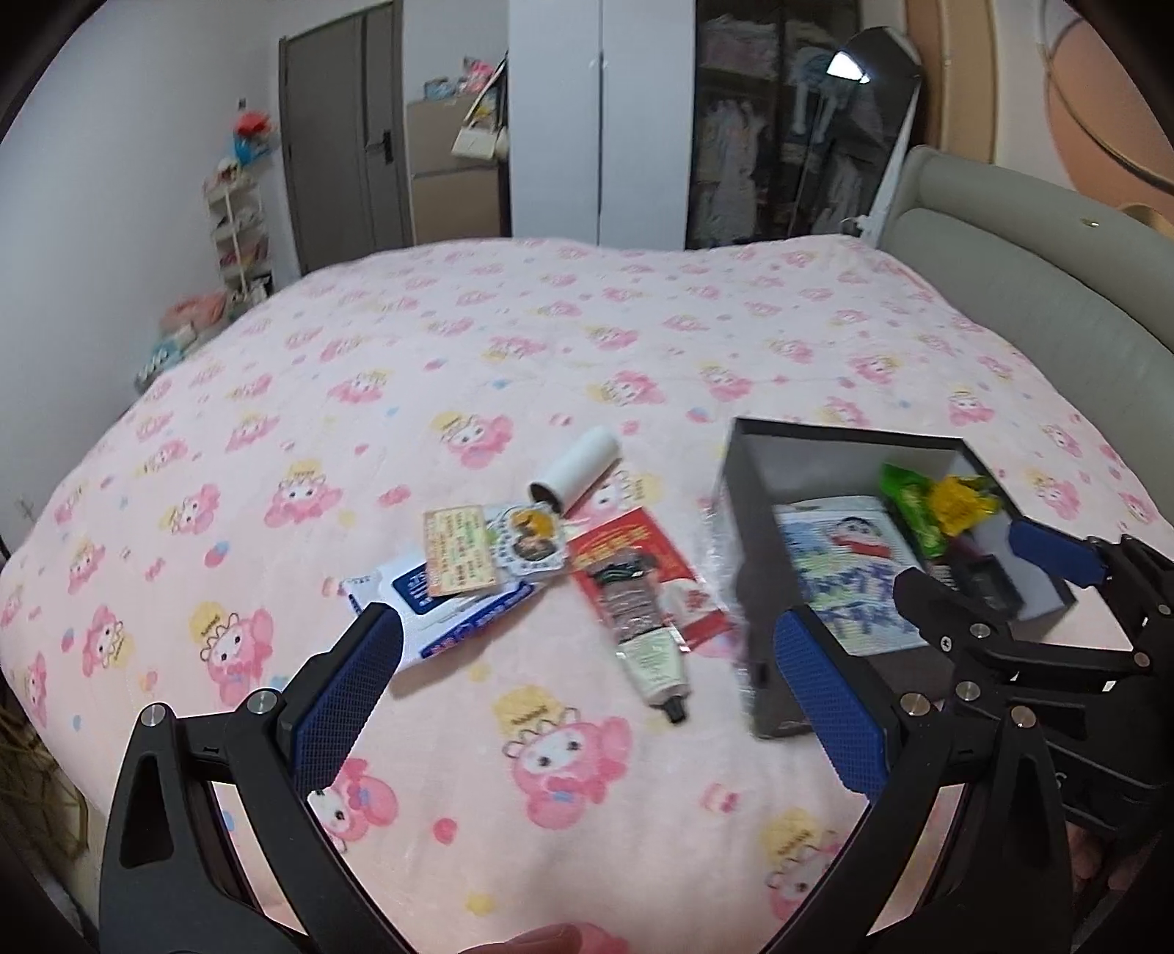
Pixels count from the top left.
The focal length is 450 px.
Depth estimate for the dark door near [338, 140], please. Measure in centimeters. Close to 178.5 centimeters.
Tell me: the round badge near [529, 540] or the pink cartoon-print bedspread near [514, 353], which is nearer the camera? It looks like the round badge is nearer.
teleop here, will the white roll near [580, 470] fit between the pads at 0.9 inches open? no
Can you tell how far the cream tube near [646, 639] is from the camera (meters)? Close to 0.302 meters.
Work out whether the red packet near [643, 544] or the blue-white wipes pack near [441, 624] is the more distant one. The red packet.
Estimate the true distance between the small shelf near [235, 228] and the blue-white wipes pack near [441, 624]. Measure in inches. Somewhere around 100.9 inches.
